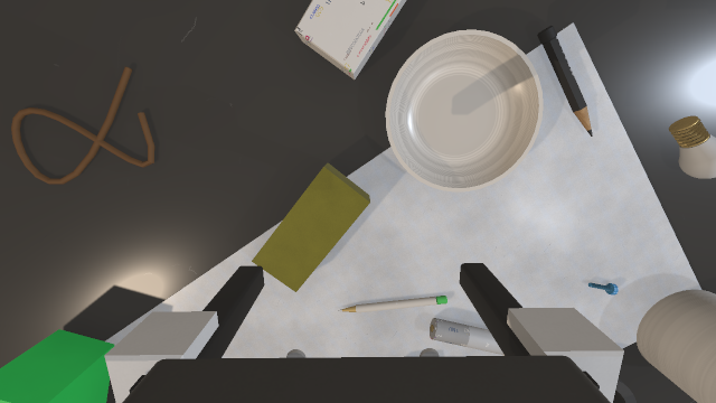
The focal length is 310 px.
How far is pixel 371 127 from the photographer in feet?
0.814

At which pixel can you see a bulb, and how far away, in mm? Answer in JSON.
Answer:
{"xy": [695, 148], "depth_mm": 228}

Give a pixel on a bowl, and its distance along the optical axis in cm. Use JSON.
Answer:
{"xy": [464, 111], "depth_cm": 23.8}

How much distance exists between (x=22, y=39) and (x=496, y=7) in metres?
0.357

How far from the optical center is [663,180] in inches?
10.00

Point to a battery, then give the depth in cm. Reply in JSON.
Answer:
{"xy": [463, 336], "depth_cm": 26.9}

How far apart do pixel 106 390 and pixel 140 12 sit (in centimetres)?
34.6

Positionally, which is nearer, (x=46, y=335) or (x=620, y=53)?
(x=620, y=53)

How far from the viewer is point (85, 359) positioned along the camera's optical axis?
274mm

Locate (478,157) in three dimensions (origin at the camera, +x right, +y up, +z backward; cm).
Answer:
(9.4, 3.5, -24.4)

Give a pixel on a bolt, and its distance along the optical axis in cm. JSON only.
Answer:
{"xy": [608, 288], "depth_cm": 26.7}

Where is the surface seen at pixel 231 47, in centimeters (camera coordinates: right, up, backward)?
(-9.6, 11.7, -23.6)

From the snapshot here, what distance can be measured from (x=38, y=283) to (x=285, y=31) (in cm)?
31.8

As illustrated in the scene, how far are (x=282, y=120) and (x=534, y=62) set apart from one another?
197 mm

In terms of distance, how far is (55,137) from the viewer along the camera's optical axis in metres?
0.255

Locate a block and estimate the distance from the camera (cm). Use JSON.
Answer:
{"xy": [312, 227], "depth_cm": 23.9}

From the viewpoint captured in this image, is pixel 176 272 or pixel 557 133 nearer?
pixel 557 133

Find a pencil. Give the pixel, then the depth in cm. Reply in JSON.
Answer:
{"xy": [565, 75], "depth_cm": 22.5}

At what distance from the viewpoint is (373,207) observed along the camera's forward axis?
10.28 inches

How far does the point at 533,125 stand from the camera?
225mm

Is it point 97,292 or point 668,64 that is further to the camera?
point 97,292

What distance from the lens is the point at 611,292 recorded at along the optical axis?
0.267m

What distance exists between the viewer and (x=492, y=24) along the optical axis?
0.229 m
